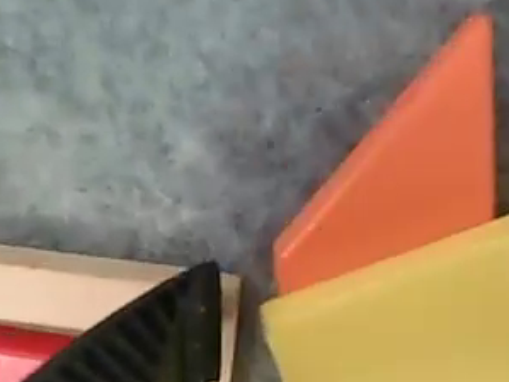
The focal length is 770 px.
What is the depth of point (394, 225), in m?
0.121
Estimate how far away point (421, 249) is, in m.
0.117
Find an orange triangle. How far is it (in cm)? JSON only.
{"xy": [414, 185], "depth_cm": 12.0}
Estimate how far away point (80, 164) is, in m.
0.131
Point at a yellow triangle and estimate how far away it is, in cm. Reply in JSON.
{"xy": [436, 365], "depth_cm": 11.7}
